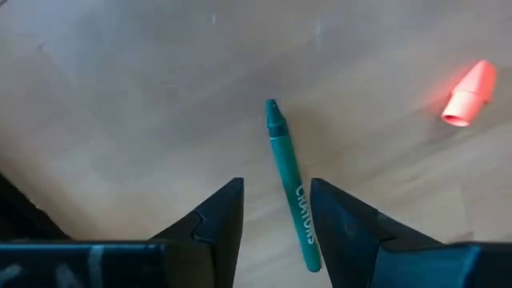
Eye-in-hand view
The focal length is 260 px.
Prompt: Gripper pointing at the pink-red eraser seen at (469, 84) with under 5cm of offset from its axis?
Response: no

